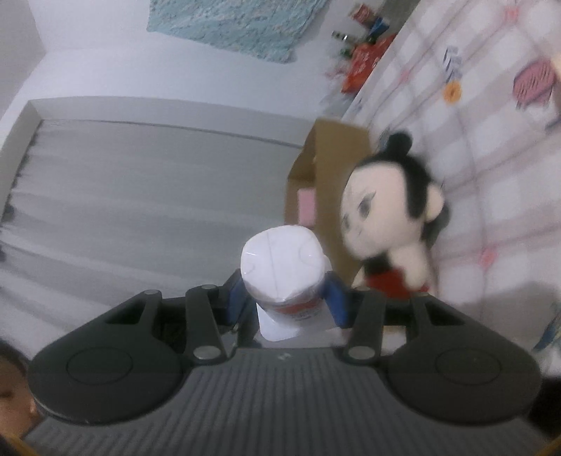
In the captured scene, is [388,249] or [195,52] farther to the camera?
[195,52]

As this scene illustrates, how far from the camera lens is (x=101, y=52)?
1335 millimetres

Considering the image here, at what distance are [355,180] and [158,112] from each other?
1.639 m

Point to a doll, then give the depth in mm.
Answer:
[389,225], 258 mm

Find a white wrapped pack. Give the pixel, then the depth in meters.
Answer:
(282, 270), 0.114 meters

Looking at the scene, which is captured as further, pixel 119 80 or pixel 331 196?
pixel 119 80

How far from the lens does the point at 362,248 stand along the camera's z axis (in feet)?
0.964

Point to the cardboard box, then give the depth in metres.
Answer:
(326, 182), 0.456 metres

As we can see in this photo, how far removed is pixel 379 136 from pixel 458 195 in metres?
0.234

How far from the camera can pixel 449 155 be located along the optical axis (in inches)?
10.86

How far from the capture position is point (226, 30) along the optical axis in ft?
4.718

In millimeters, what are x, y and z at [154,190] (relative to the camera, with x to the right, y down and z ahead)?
(-817, -155, 1491)

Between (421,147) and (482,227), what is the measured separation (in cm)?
16.1

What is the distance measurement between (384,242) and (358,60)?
1317 millimetres

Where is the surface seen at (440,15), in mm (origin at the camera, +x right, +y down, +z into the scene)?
(228, -293, 248)

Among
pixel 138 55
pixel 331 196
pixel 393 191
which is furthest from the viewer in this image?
pixel 138 55

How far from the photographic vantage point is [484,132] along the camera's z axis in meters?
0.217

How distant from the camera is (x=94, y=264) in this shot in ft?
4.139

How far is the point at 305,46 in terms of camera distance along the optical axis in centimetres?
156.3

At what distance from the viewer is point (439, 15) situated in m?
0.250
